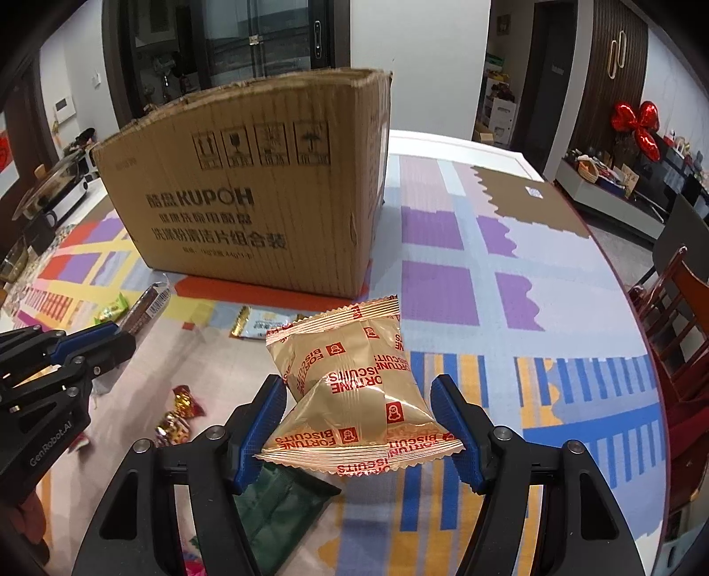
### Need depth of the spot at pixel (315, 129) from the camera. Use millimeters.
About 106 mm from the camera.

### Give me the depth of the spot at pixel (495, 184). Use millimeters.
Estimated at 350 mm.

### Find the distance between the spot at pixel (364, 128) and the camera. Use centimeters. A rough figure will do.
Close to 11 cm.

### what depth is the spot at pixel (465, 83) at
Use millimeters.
About 865 mm from the camera.

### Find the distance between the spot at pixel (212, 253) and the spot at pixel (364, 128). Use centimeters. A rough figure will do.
They're about 15 cm apart.

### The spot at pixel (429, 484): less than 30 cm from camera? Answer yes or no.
yes

